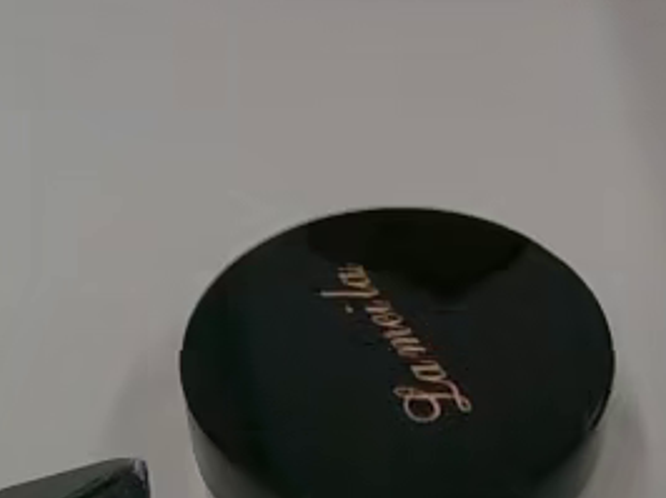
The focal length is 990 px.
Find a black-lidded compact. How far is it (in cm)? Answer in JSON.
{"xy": [396, 366], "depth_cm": 11.8}
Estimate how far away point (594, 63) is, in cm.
22.0
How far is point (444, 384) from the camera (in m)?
0.12
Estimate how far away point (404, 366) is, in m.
0.12
